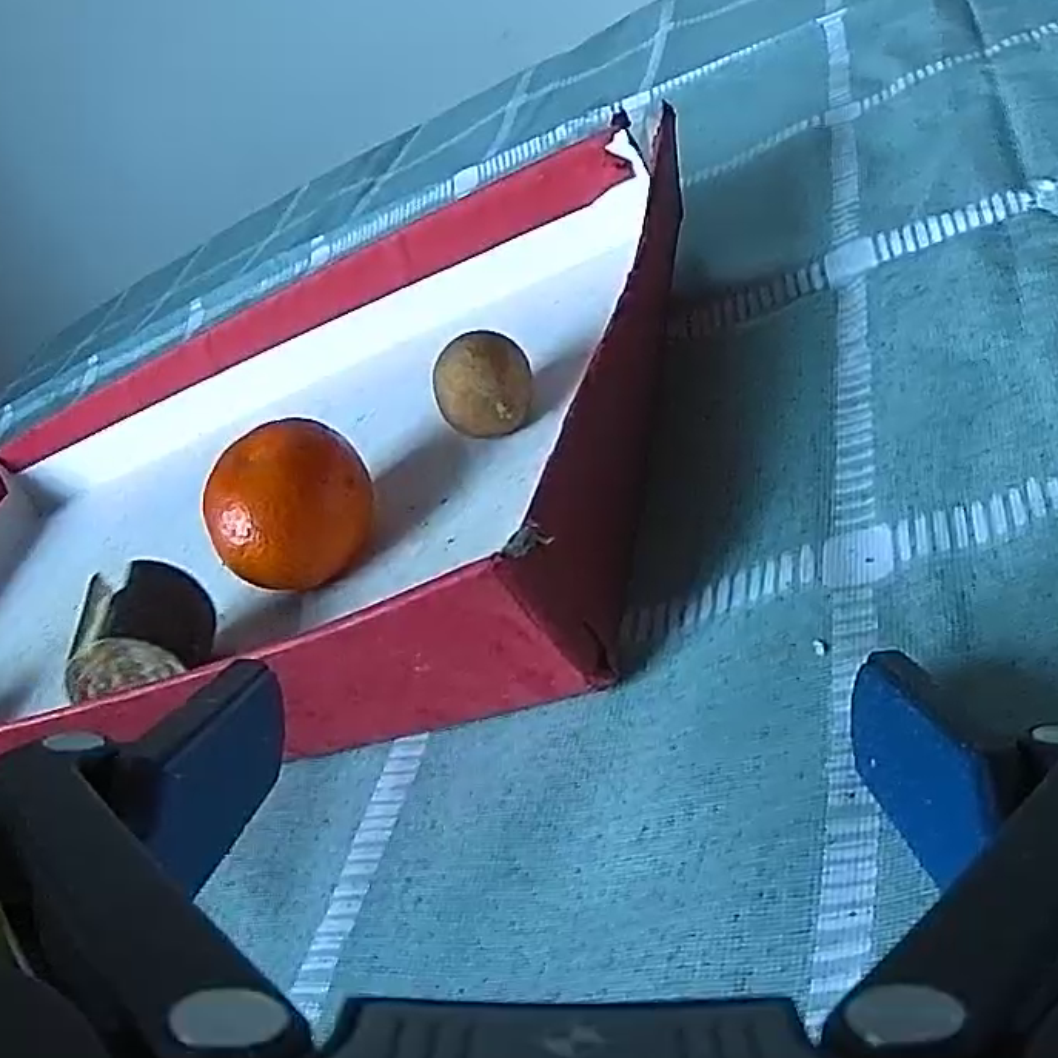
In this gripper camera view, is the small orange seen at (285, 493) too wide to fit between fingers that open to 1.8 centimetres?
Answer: yes
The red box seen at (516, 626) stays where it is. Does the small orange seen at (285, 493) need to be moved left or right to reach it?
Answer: right
